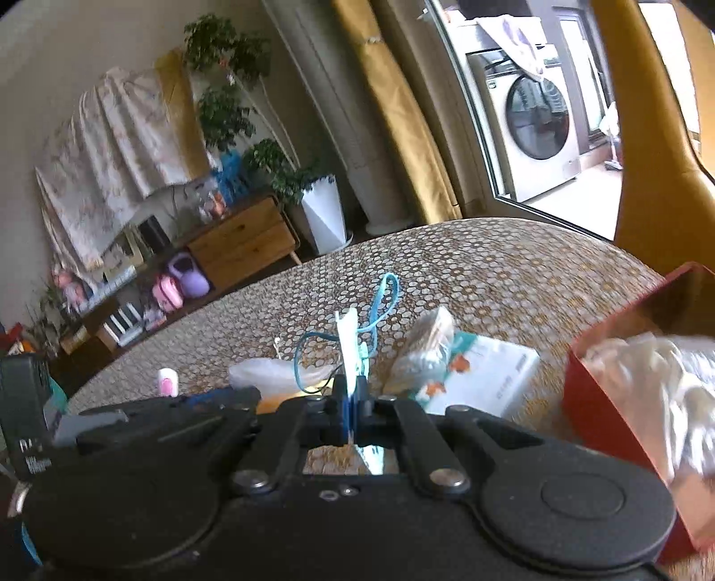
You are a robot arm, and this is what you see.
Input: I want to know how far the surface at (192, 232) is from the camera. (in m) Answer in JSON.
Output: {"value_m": 1.60}
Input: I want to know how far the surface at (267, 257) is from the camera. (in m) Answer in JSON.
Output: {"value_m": 1.66}
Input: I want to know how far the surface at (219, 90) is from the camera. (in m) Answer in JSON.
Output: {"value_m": 1.31}
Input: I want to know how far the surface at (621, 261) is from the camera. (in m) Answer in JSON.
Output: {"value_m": 0.30}
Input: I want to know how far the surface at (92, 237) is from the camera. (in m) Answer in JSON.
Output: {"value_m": 1.50}
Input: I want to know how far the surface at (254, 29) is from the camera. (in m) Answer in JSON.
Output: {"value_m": 1.18}
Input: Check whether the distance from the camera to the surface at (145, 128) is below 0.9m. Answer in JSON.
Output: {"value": false}
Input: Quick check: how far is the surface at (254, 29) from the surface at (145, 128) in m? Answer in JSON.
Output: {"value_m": 0.78}
